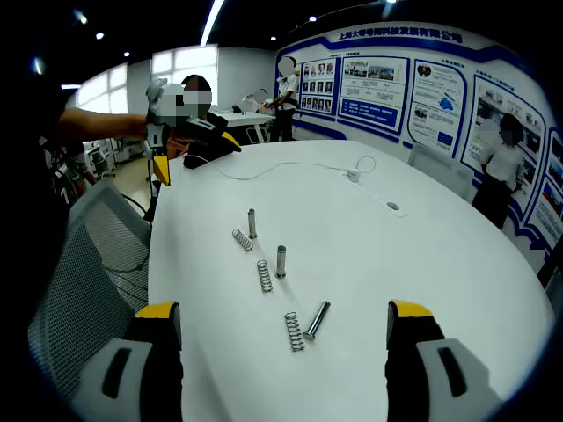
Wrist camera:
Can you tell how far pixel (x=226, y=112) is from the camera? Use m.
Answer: Approximately 3.05 m.
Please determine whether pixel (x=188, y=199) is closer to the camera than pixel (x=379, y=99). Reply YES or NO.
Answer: YES.
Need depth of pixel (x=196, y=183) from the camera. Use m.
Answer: Approximately 0.52 m.
